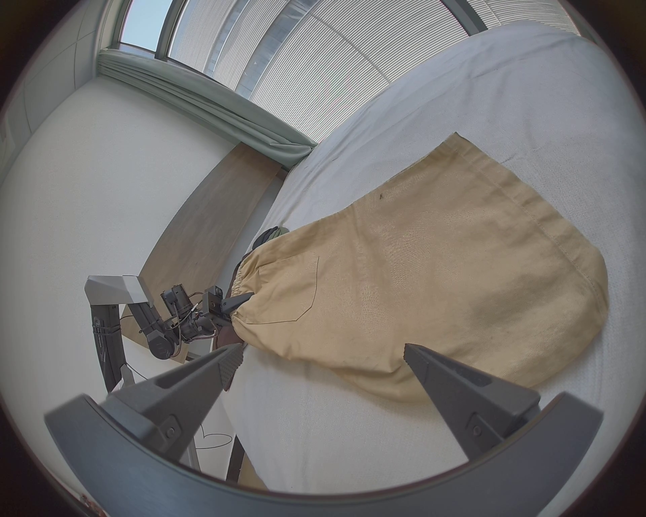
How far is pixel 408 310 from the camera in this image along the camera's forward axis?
0.142 metres

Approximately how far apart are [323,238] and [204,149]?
1.344 m

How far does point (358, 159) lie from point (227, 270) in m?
0.879

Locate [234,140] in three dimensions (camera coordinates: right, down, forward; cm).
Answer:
(-68.7, -92.3, 110.8)

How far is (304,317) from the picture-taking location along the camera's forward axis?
0.227 metres

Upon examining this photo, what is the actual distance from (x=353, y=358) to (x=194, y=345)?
991mm

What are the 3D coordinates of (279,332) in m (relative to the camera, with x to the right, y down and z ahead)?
(-0.061, 0.103, 0.233)

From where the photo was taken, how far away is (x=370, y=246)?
8.34 inches

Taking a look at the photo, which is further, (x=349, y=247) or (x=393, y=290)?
(x=349, y=247)

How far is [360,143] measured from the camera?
1.494 feet

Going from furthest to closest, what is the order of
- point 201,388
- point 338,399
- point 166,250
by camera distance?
point 166,250 → point 338,399 → point 201,388

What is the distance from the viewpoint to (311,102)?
2.965 ft

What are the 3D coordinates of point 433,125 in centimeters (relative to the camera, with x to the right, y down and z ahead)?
(19.8, -23.9, 23.0)

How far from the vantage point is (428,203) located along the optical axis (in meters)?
0.171

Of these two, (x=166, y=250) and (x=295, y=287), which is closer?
(x=295, y=287)

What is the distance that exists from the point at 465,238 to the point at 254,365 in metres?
0.418

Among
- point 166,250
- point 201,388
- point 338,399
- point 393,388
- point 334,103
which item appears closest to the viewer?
point 201,388

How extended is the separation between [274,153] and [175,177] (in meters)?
0.702

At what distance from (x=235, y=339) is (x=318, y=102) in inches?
53.02

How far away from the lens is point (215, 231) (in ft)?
3.030

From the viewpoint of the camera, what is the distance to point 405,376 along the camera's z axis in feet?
0.356

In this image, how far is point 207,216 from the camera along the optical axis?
0.911 meters

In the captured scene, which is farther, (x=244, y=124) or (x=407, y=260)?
(x=244, y=124)
